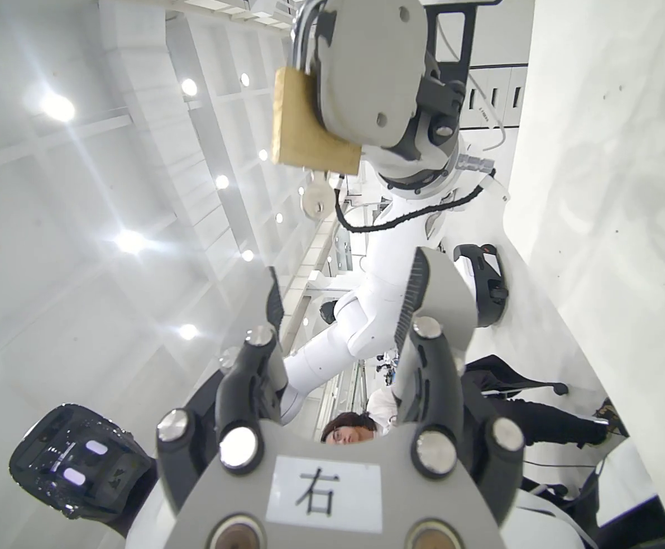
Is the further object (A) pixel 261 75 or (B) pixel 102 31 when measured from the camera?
(A) pixel 261 75

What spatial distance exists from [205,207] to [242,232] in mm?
897

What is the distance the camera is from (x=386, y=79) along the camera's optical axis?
9.7cm

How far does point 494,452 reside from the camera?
0.064 m

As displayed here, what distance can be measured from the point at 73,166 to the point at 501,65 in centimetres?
374.5

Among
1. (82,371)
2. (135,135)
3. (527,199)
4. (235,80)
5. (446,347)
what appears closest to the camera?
(446,347)

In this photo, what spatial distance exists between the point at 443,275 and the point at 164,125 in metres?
4.284

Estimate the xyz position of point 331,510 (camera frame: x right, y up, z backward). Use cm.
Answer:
(0.0, -4.5, -5.0)

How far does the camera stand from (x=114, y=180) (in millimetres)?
2818

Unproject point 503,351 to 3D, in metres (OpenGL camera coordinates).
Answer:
(1.493, -0.669, -2.346)

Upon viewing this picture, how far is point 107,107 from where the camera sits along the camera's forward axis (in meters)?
2.665

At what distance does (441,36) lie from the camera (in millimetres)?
167

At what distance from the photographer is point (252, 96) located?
181.09 inches

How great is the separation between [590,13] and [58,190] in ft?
11.996

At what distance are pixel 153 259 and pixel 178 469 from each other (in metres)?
3.983

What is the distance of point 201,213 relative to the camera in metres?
3.895

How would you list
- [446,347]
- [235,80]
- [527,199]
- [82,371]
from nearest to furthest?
[446,347] → [527,199] → [82,371] → [235,80]

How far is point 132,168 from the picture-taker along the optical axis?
2.994 metres

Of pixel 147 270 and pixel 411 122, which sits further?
pixel 147 270

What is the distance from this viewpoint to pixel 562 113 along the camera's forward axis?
1.016 feet

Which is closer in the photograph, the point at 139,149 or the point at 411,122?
the point at 411,122

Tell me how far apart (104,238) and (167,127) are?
1654 millimetres

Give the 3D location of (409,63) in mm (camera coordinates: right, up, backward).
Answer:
(30, 82, -99)
